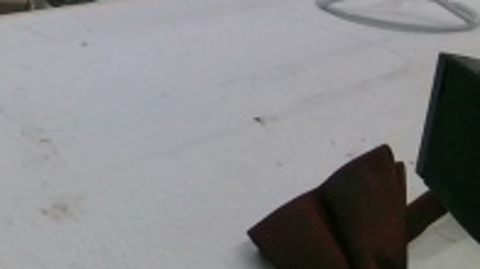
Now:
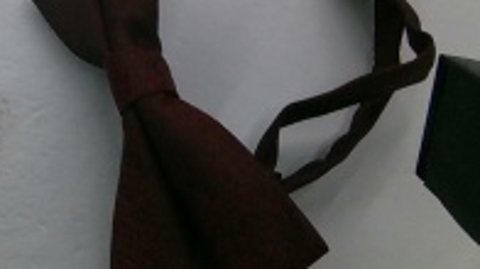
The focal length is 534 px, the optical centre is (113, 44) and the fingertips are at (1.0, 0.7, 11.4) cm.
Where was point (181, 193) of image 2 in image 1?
out of view
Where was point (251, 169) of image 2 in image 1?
out of view
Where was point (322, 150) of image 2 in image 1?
out of view
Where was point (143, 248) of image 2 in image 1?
out of view
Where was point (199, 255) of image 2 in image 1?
out of view
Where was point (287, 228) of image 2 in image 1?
out of view
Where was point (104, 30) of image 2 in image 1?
[347, 261]
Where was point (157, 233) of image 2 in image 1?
out of view
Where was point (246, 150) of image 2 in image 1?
out of view
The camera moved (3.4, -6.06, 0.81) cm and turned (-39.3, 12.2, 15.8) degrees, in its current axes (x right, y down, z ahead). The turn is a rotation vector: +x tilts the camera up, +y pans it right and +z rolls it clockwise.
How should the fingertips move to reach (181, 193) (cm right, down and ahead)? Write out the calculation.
Same point in image 1: out of view, so can't triangulate
Estimated depth ≈ 13.1 cm
Right of the camera = (x - centre x) * depth / focal length = (181 - 113) * 13.1 / 534 = 1.7 cm
Down from the camera = (y - centre y) * depth / focal length = (193 - 44) * 13.1 / 534 = 3.7 cm
Offset = (right, down, depth) - fingertips = (1.7, 3.7, 13.1) - (1.0, 0.7, 11.4) = (0.7, 3.0, 1.7) cm
Between the fingers? no
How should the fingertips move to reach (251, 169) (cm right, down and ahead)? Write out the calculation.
Same point in image 1: out of view, so can't triangulate
Estimated depth ≈ 12.5 cm
Right of the camera = (x - centre x) * depth / focal length = (251 - 113) * 12.5 / 534 = 3.2 cm
Down from the camera = (y - centre y) * depth / focal length = (169 - 44) * 12.5 / 534 = 2.9 cm
Offset = (right, down, depth) - fingertips = (3.2, 2.9, 12.5) - (1.0, 0.7, 11.4) = (2.2, 2.2, 1.1) cm
Between the fingers? no
